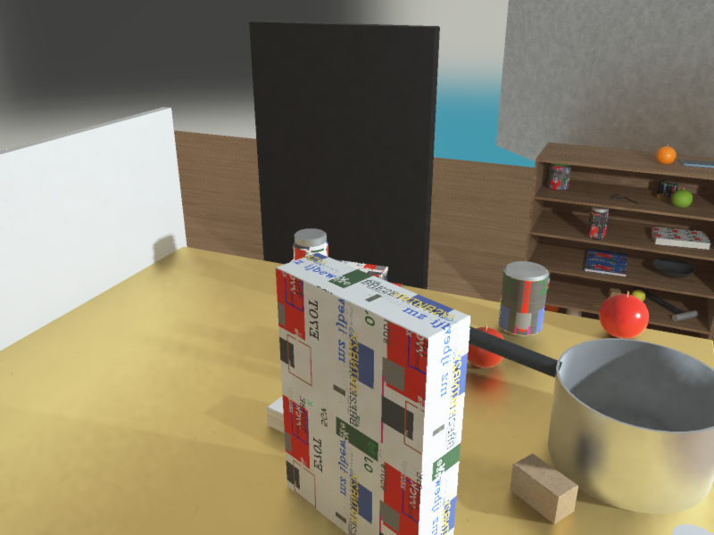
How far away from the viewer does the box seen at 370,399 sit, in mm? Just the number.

620

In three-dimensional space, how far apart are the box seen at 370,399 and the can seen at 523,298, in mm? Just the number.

535

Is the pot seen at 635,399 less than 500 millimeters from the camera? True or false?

False.

